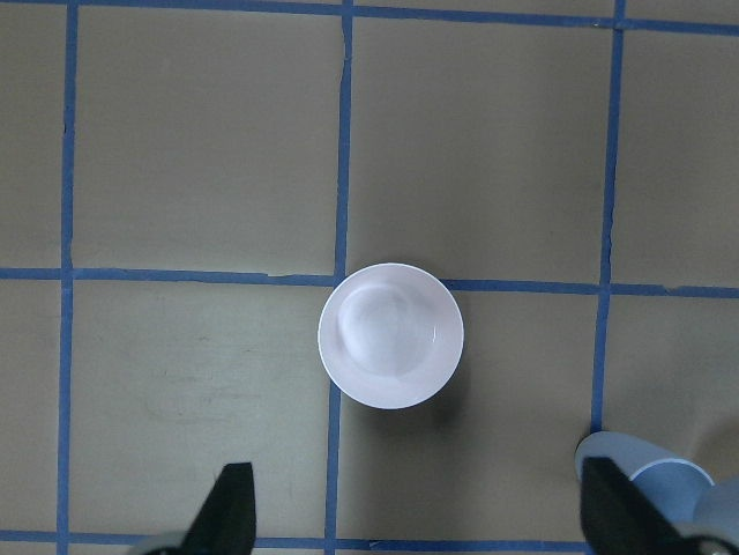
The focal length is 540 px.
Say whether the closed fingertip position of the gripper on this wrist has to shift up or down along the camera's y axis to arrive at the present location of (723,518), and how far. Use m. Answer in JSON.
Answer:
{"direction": "down", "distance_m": 0.095}

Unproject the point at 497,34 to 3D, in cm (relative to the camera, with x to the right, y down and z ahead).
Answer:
(11.1, -21.8, 47.7)

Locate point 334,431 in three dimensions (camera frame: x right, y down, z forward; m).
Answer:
(-0.035, 0.137, 0.483)

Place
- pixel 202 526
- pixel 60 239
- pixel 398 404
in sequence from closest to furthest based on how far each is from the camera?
pixel 202 526
pixel 398 404
pixel 60 239

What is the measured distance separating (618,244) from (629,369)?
0.374ft

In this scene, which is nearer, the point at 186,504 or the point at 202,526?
the point at 202,526

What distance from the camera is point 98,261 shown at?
0.47 metres

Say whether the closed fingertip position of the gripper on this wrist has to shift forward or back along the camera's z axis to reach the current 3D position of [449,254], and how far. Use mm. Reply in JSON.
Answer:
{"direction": "forward", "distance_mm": 321}

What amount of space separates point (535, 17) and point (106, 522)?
59.2cm

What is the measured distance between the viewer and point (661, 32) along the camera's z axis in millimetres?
480

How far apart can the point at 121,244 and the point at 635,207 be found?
461mm

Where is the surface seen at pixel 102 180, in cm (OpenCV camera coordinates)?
(-23.8, -8.7, 47.2)

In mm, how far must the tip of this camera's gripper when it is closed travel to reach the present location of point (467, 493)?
361

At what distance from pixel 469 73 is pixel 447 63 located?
0.85 inches

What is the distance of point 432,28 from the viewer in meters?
0.47

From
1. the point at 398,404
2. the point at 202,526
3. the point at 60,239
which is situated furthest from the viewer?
the point at 60,239

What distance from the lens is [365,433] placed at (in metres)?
0.48

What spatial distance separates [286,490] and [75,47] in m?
0.43

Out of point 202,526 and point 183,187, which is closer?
point 202,526

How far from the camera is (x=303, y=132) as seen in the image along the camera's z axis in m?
0.47

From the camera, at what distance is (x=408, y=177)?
0.48 metres

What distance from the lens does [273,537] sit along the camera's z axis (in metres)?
0.48

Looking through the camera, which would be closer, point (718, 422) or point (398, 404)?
point (398, 404)

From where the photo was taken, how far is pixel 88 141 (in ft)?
1.54

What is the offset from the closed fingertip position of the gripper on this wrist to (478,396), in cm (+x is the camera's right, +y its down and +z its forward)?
(8.4, 4.8, 32.5)

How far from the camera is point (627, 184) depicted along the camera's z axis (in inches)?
19.02

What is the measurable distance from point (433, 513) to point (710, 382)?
0.922ft
